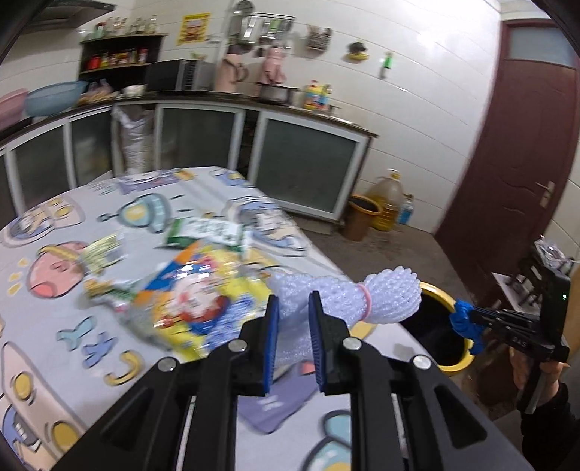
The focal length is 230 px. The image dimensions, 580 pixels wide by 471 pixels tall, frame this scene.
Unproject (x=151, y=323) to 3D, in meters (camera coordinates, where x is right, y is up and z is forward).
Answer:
(-0.158, -0.098, 0.214)

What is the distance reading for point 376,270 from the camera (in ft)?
4.509

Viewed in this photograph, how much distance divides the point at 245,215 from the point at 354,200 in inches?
50.69

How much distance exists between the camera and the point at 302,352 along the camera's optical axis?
0.117 metres

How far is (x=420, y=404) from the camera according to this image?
44mm

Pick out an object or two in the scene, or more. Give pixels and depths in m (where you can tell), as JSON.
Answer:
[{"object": "cartoon cloth", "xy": [49, 327]}, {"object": "bin", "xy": [439, 308], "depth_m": 0.511}, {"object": "dark red door", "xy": [517, 158]}, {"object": "small yellow-green wrapper", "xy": [102, 248], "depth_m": 0.267}, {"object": "yellow snack bag", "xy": [203, 301], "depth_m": 0.261}, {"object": "white foam fruit net", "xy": [352, 301]}]

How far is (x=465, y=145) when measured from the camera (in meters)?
1.566

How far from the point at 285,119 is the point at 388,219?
1.178 metres

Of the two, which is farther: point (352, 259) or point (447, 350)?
point (352, 259)

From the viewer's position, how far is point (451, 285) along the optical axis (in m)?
1.426

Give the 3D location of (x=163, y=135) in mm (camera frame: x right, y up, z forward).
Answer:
(-843, 675, 1269)

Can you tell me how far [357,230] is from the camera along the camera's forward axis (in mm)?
1544

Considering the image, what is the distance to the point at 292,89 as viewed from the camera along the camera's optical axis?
46.75 inches

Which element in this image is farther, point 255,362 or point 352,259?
point 352,259

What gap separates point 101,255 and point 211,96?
4.304 ft

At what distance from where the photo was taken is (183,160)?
1.368 meters

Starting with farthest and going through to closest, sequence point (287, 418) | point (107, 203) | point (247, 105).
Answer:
point (247, 105) > point (107, 203) > point (287, 418)

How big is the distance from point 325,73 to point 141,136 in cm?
143.9
